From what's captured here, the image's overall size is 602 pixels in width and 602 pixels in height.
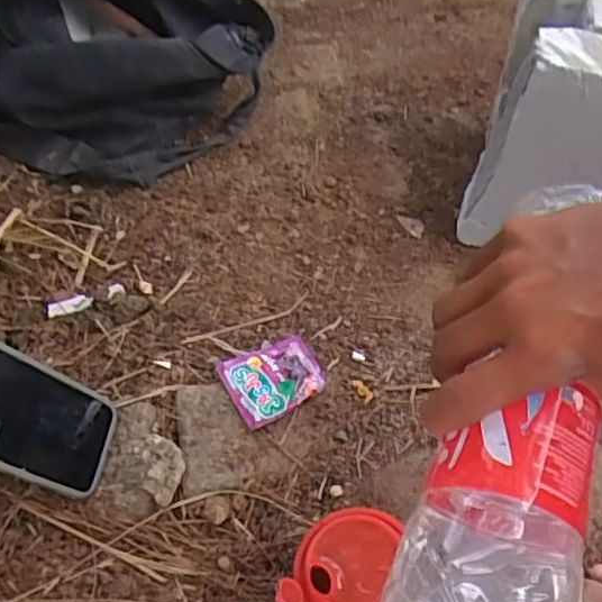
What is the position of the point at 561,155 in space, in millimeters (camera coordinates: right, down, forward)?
(228, -127, 603)

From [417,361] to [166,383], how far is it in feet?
0.727

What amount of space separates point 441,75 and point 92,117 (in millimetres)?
485

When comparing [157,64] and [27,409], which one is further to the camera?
[157,64]

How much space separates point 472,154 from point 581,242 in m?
0.556

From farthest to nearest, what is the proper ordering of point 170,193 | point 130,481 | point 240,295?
1. point 170,193
2. point 240,295
3. point 130,481

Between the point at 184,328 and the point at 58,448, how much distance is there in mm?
176

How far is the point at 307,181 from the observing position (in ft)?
2.584

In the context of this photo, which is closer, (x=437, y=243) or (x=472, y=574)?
(x=472, y=574)

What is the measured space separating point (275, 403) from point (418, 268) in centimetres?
22.6

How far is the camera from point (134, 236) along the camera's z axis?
746mm

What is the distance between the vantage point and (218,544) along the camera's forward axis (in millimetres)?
496

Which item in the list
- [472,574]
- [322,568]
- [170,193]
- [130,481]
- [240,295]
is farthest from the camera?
[170,193]

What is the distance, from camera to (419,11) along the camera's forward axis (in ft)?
3.623

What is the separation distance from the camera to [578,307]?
11.52 inches

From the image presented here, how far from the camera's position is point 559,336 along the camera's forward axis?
288mm

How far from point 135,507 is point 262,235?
1.061 feet

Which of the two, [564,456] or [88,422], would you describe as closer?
[564,456]

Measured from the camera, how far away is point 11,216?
74.7 cm

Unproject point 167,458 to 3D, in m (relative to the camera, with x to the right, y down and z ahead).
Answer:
(-0.101, 0.120, 0.514)

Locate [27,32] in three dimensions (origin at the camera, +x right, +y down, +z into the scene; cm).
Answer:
(-32.6, -32.0, 84.2)

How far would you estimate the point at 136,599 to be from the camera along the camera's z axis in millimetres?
478

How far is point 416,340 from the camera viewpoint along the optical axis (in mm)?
620
